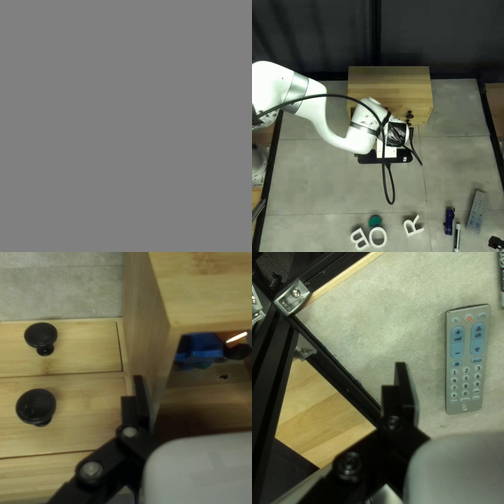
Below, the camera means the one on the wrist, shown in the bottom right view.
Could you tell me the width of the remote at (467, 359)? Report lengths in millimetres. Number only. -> 48
